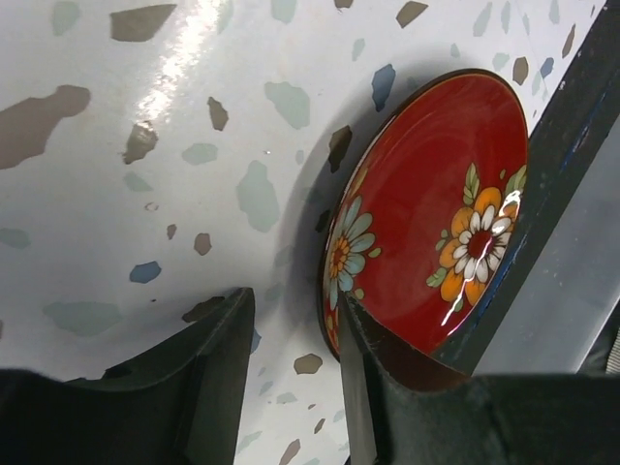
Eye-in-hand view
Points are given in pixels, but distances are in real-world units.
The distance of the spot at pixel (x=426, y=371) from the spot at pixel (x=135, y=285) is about 10 cm.
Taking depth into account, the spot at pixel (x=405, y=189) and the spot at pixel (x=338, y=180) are 4 cm apart.
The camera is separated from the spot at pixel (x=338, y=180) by 16 cm.
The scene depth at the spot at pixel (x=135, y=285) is 12 cm.
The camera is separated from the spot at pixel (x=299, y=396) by 20 cm.
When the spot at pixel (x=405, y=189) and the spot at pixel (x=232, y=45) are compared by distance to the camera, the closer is the spot at pixel (x=232, y=45).
